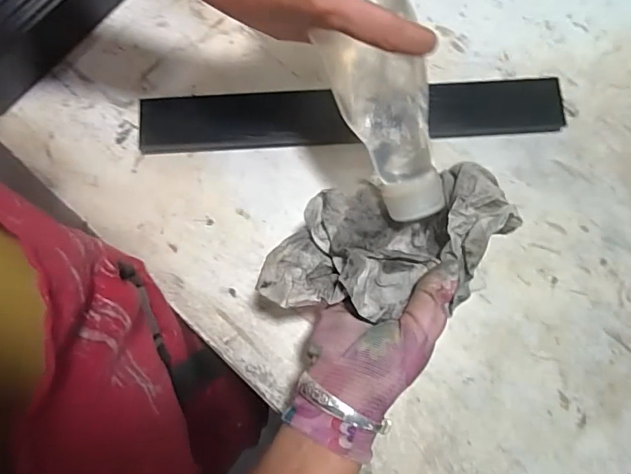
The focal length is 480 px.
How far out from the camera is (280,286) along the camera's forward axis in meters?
0.327

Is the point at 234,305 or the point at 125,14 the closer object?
the point at 234,305

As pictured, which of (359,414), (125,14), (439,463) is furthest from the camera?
(125,14)

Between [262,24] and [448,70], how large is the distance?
0.243 meters

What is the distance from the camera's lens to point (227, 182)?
0.446 metres

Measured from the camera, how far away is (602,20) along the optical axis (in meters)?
0.477

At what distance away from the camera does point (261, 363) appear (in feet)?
1.349

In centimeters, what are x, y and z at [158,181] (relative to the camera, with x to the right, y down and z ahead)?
(-14.6, -5.2, 44.7)

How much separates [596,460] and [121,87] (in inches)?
21.31

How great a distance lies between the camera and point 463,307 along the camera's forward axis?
0.422 m

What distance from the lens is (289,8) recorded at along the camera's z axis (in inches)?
10.36

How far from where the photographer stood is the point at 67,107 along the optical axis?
0.464m

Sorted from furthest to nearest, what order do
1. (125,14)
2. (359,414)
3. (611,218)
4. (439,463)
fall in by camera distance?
(125,14)
(611,218)
(439,463)
(359,414)

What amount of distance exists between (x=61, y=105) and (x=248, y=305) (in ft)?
0.878

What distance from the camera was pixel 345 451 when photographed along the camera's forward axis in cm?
28.6

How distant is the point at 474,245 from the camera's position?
1.012 ft

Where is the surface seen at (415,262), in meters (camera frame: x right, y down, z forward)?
(0.070, 0.018, 0.336)

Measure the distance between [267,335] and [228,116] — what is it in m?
0.203

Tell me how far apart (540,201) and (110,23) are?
455 mm

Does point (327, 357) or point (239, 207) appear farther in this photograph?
point (239, 207)

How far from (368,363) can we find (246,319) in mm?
155

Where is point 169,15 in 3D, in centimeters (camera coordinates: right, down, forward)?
(-14.7, -22.3, 48.5)

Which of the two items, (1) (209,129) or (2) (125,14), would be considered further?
(2) (125,14)
